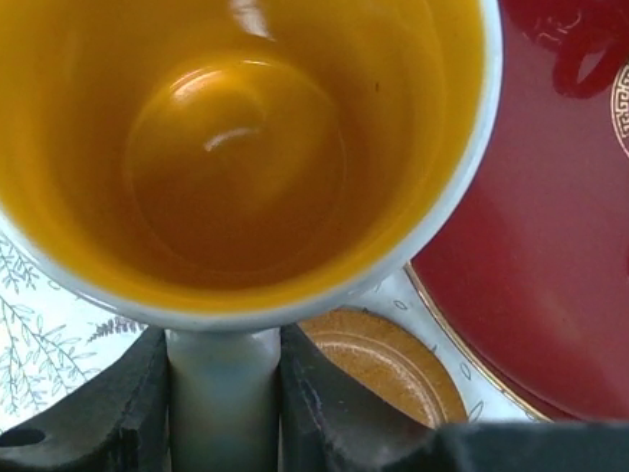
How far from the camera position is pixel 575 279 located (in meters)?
0.273

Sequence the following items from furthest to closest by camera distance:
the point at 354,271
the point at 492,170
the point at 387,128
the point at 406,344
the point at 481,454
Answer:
the point at 492,170
the point at 406,344
the point at 387,128
the point at 354,271
the point at 481,454

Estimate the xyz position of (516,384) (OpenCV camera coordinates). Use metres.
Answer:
(0.078, 0.059, 0.257)

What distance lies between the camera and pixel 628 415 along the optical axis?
27.0 cm

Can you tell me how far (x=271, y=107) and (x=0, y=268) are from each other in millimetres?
146

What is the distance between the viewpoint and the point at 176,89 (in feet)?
0.488

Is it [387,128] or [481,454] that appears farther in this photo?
[387,128]

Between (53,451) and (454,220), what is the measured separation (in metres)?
0.220

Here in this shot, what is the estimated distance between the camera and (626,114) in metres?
0.285

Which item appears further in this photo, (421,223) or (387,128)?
(387,128)

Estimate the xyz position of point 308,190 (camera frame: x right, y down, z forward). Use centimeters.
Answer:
(-0.2, -1.0, 14.6)

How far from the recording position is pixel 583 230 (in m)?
0.276

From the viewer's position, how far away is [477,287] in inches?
10.36

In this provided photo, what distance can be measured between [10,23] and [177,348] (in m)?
0.063

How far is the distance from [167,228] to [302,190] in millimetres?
33

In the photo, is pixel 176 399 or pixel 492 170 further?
pixel 492 170

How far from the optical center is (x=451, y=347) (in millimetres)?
263

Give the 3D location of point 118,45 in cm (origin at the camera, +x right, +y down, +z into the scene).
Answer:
(-4.2, -4.1, 12.9)

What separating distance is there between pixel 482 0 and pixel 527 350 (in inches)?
7.66

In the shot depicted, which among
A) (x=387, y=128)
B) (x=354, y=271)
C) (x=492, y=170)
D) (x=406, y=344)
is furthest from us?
(x=492, y=170)

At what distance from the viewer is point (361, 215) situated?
13.1cm

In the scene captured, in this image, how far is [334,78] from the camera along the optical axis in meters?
0.144

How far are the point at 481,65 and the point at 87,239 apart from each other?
2.80 inches
